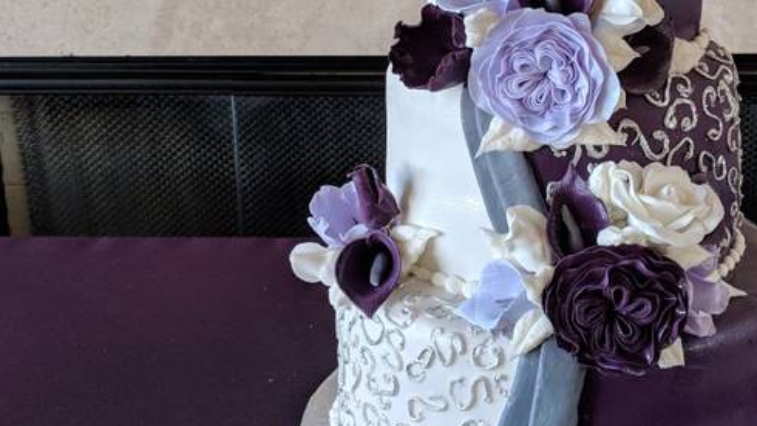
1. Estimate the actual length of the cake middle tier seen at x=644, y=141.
About 194 mm
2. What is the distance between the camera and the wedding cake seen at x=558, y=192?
About 582 mm
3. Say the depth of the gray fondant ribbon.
About 596 mm
